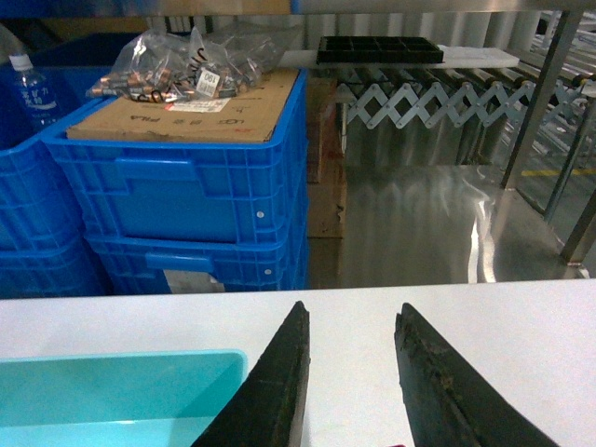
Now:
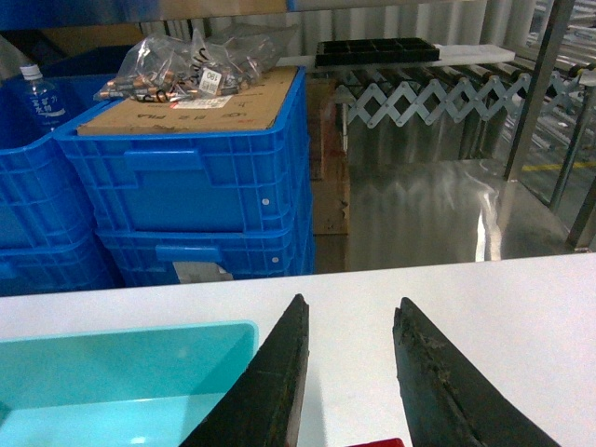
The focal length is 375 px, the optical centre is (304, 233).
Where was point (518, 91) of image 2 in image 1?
[520, 98]
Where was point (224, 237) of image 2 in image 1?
[216, 248]
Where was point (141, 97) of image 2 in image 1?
[135, 96]
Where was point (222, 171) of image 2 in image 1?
[216, 183]
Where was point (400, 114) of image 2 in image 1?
[401, 116]
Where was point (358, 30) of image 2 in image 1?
[362, 25]
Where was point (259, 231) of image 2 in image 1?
[252, 243]
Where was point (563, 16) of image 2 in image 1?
[572, 24]
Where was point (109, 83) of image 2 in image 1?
[102, 79]
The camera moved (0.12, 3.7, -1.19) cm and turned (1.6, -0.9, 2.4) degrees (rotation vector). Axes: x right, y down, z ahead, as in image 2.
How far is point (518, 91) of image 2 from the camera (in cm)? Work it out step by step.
Same point in image 1: (520, 98)
Lens distortion: small
Corrected for the turn = (520, 98) rotated by (-1.6, 0.9, -2.4) degrees = (520, 100)
Parallax in y = 100 - 91 = 9 px, too small to triangulate
Depth by eye ≈ 139.7 cm
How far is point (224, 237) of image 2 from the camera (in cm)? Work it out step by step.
Same point in image 1: (216, 248)
Lens distortion: small
Corrected for the turn = (216, 248) rotated by (-1.6, 0.9, -2.4) degrees = (223, 262)
Parallax in y = 262 - 237 = 25 px
Pixels from centre = 262 - 233 = 29 px
Depth = (focal length * move down - pixels from centre * move ahead) / parallax = (375 * 3.7 - 29 * (-1.19)) / 25 = (1387.5 - (-34.51)) / 25 = 1422.01 / 25 = 56.9 cm
